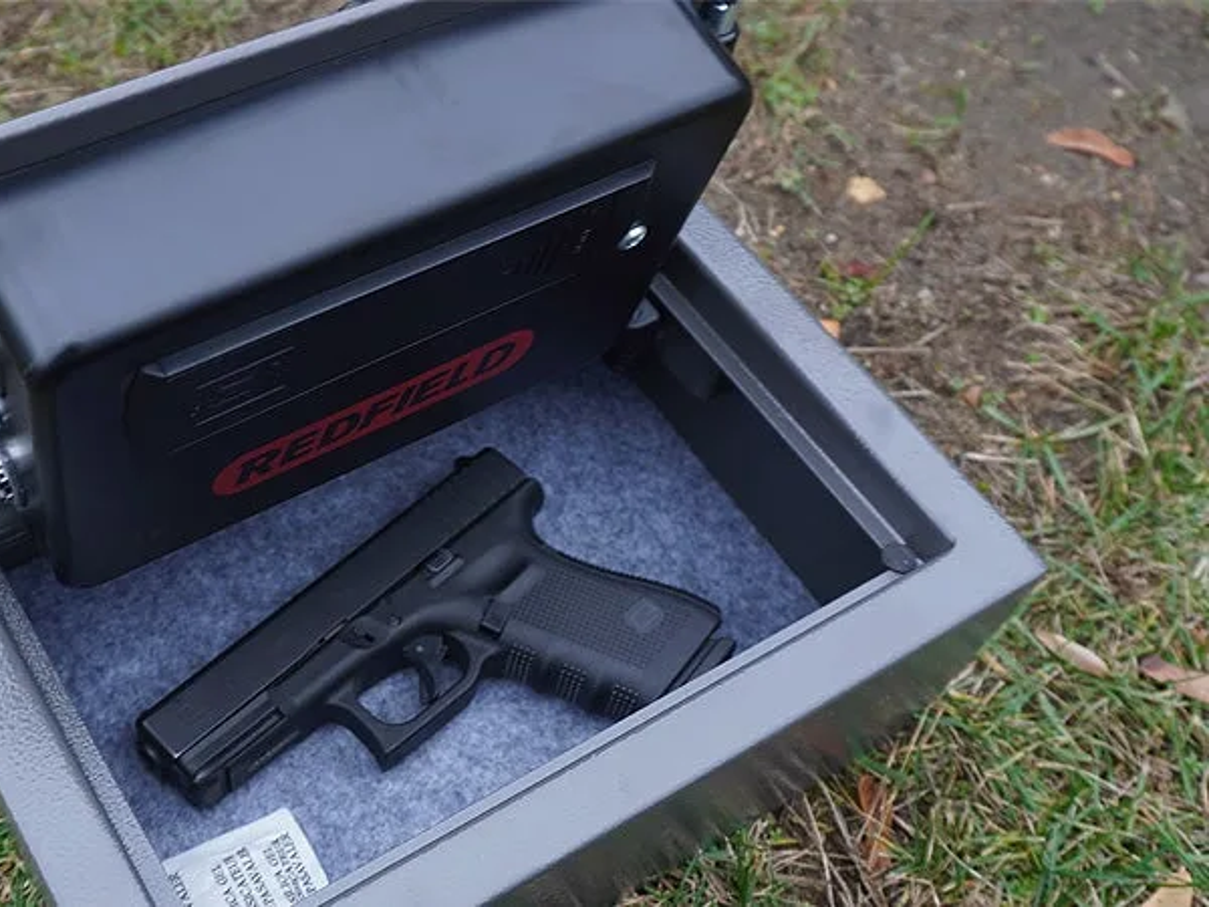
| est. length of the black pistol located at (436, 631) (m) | 0.183 |
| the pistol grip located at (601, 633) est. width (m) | 0.044 |
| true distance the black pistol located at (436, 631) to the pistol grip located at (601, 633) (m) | 0.053 |
